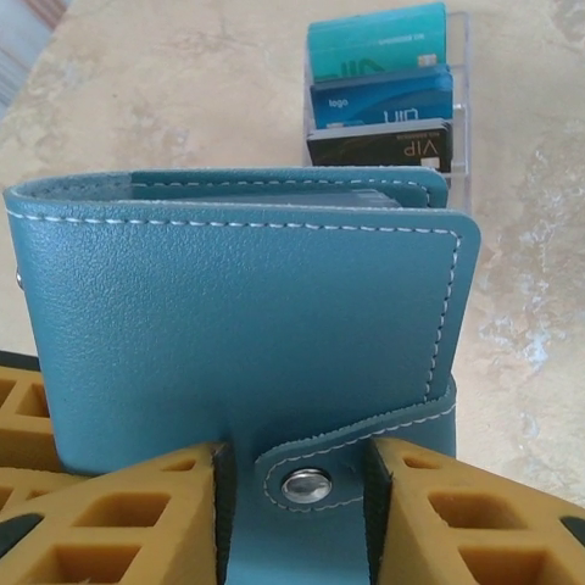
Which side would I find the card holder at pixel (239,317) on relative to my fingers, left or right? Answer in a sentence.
The card holder at pixel (239,317) lies to the gripper's left.

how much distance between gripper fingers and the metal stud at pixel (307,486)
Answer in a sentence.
Distance from the claw tips to the metal stud at pixel (307,486) is estimated at 0.2 inches.

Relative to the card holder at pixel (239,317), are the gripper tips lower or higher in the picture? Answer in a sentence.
The gripper tips are lower in the picture.

